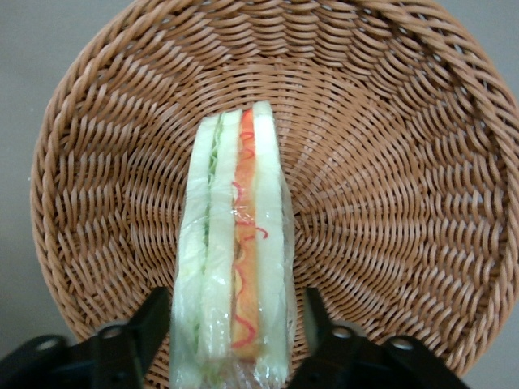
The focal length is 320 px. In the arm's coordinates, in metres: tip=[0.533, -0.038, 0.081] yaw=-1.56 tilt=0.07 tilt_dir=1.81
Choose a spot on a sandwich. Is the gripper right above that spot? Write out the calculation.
Sandwich: at (236, 235)
Spot straight below the gripper: (238, 299)
Gap right in the picture ≈ 0.001 m
Gap up in the picture ≈ 0.038 m
Picture right, in the arm's axes = (cos(yaw), sin(yaw)) = (cos(-1.56), sin(-1.56)) = (0.011, -1.000)
Picture up, in the arm's axes = (-sin(yaw), cos(yaw)) = (1.000, 0.011)
Move = gap right × picture right + gap up × picture up = 0.001 × (0.011, -1.000) + 0.038 × (1.000, 0.011) = (0.038, -0.001) m
Target = tip + move = (0.533, -0.038) + (0.038, -0.001) = (0.571, -0.039) m
Distance to move = √(0.038² + (-0.001)²) = 0.038 m
Lined up (within 0.02 m)? 0.038 ≥ 0.02, so no
